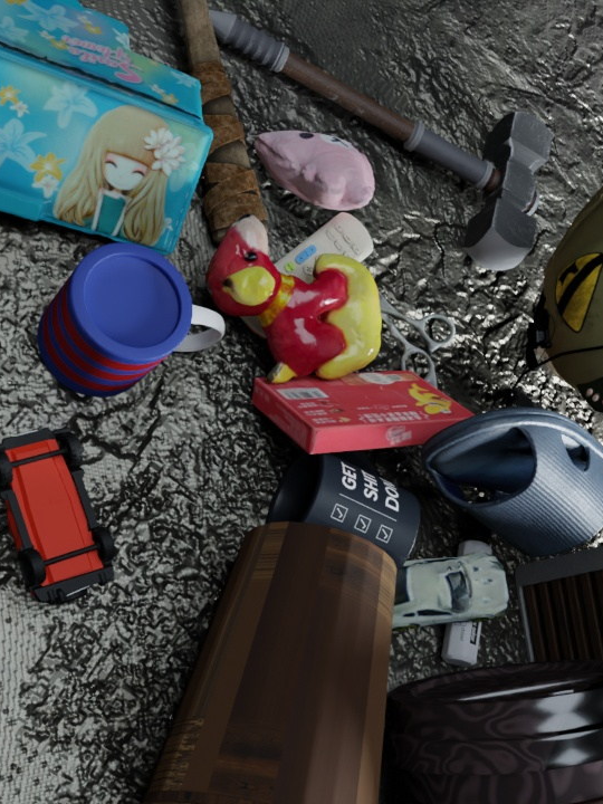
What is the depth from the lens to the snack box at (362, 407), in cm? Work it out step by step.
Edges: (266, 417), (463, 406)
True size across the line of sight ~ 13.7 cm
Apparent size = sqrt((463 - 266)**2 + (417 - 406)**2) = 197 px
Focal length ~ 1020 px
Depth = focal length * true size / apparent size = 1020 * 13.7 / 197 = 70.9 cm
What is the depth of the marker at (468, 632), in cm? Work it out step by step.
Edges: (477, 521), (458, 667)
True size across the line of sight ~ 10.9 cm
Apparent size = sqrt((477 - 458)**2 + (667 - 521)**2) = 147 px
Depth = focal length * true size / apparent size = 1020 * 10.9 / 147 = 75.6 cm
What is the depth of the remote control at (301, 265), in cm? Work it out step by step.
Edges: (243, 320), (365, 226)
True size across the line of sight ~ 11.3 cm
Apparent size = sqrt((365 - 243)**2 + (320 - 226)**2) = 154 px
Depth = focal length * true size / apparent size = 1020 * 11.3 / 154 = 74.8 cm
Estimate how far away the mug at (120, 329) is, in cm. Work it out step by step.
Edges: (61, 384), (179, 272)
True size across the line of sight ~ 10.2 cm
Apparent size = sqrt((179 - 61)**2 + (384 - 272)**2) = 163 px
Depth = focal length * true size / apparent size = 1020 * 10.2 / 163 = 63.8 cm
